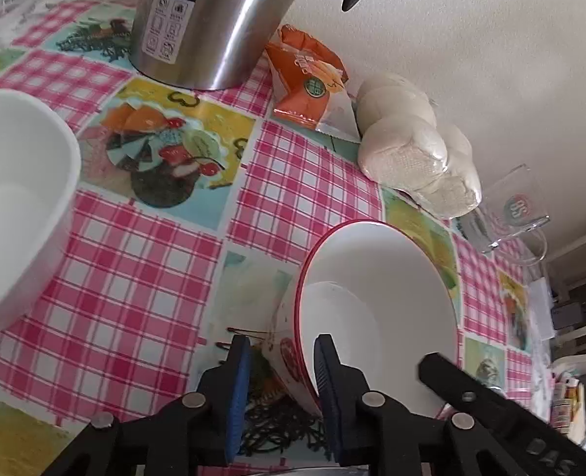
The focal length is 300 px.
**Which is more close to camera, point (137, 357) or point (391, 430)?**
point (391, 430)

**Which is more close to camera, point (455, 336) or point (393, 194)?**
point (455, 336)

**Which is more close to camera, point (42, 113) or point (163, 381)?**
point (42, 113)

**So how far away from us is point (239, 201) in this picture? [cm]**
19.5 cm

